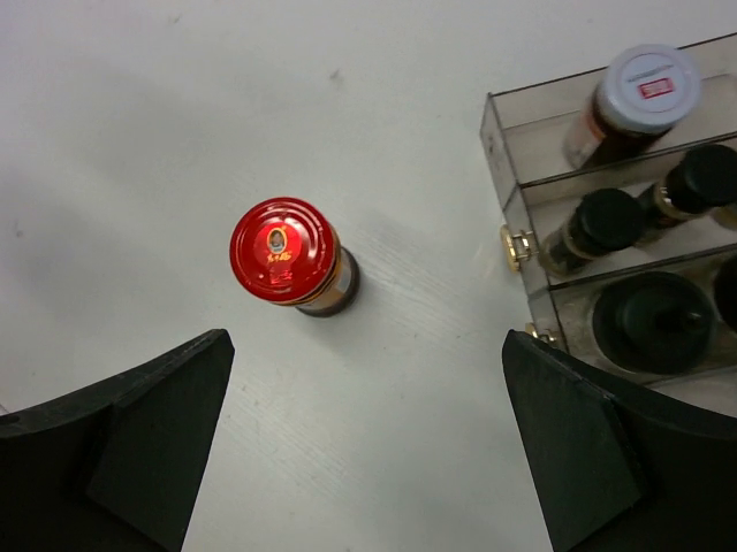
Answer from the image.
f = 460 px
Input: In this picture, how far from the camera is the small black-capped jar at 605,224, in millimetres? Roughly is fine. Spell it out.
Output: Two hundred seventy-nine millimetres
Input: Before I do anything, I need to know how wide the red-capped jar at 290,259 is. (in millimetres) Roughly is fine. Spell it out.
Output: Sixty millimetres
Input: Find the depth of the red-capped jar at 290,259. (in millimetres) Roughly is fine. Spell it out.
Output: Two hundred seventy millimetres
